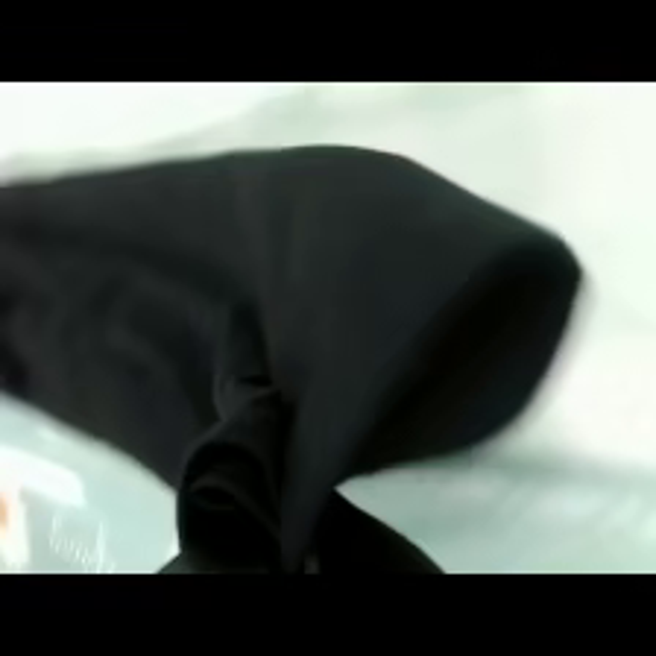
Let me know the depth of the spot at pixel column 273, row 142. Answer in a sentence.
=> The camera is 0.29 meters from the spot at pixel column 273, row 142.
Figure out whether the spot at pixel column 634, row 347 or the spot at pixel column 478, row 458 is nearer the camera. Answer in a sentence.
=> The spot at pixel column 634, row 347 is closest.
Say whether the spot at pixel column 554, row 206 is located less than 0.4 meters from the camera that shot this.
=> Yes
What distance separates the spot at pixel column 461, row 487 from the spot at pixel column 273, row 142? Tell me briefly.
=> Straight line: 0.17 meters.
From where the camera is, is the spot at pixel column 461, row 487 the more distant one compared to the spot at pixel column 575, row 335?
=> Yes
From where this photo was taken, how far away is the spot at pixel column 516, row 124? Answer in a sentence.
=> It's 0.22 meters away.
